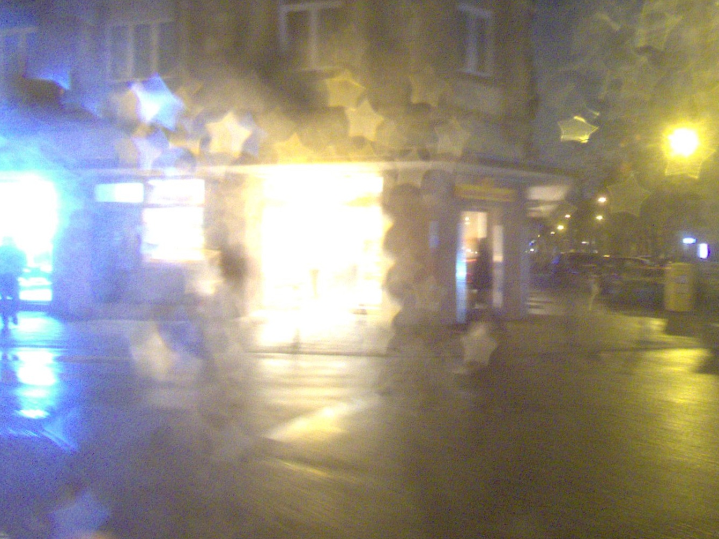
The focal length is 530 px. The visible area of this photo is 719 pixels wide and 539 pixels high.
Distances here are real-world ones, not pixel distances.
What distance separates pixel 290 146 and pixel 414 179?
9.04ft

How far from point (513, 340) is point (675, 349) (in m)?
2.67

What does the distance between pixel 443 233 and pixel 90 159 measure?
8.23 meters

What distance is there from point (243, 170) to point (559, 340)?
6687 millimetres

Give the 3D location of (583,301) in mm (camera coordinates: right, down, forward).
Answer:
(7205, 1013, 16669)

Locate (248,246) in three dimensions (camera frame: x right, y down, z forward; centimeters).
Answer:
(-229, -48, 1139)

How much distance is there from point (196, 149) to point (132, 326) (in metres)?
3.82

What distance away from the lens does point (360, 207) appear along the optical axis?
445 inches

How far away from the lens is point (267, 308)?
476 inches

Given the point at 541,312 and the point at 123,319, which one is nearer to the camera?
the point at 123,319

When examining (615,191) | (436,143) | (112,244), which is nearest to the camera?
(436,143)

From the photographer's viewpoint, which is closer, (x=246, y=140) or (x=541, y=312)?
(x=246, y=140)

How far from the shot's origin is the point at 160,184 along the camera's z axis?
12.8 metres

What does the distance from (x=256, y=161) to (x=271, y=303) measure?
338 centimetres

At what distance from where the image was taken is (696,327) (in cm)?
1116

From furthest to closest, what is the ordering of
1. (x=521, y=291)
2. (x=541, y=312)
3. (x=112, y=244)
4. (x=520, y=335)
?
(x=541, y=312), (x=112, y=244), (x=521, y=291), (x=520, y=335)

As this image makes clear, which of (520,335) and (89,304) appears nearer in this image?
(520,335)

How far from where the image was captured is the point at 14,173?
11716 mm

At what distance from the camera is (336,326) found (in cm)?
1055

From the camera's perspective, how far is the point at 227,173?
11.0m

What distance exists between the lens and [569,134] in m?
17.5

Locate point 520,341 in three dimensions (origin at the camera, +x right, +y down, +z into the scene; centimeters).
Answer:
(282, 122, 919)

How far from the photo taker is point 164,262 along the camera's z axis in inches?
476
